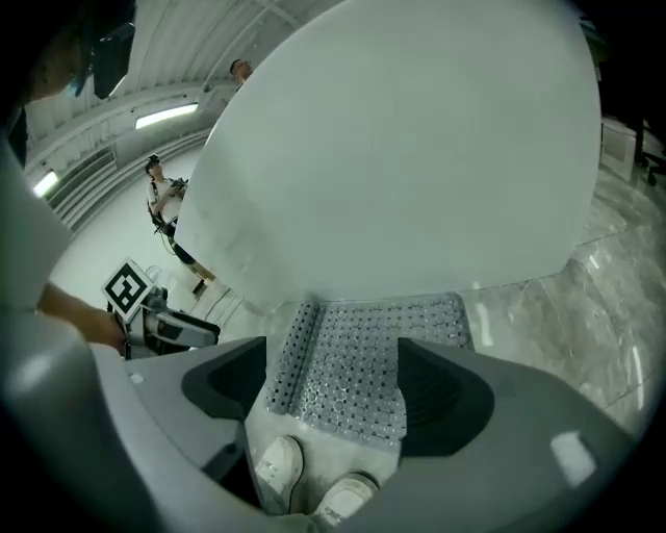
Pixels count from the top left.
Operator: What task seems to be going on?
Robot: Handling a bath mat
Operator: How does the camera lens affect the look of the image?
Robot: Fisheye distortion with dark corners
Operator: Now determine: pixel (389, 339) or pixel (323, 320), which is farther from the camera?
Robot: Pixel (323, 320).
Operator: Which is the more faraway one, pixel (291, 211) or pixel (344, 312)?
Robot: Pixel (344, 312).
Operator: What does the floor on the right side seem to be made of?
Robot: Shiny marble-look tile
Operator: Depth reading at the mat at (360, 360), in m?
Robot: It's roughly 0.349m from the lens.
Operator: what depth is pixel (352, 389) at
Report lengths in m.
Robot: Approximately 0.307m.
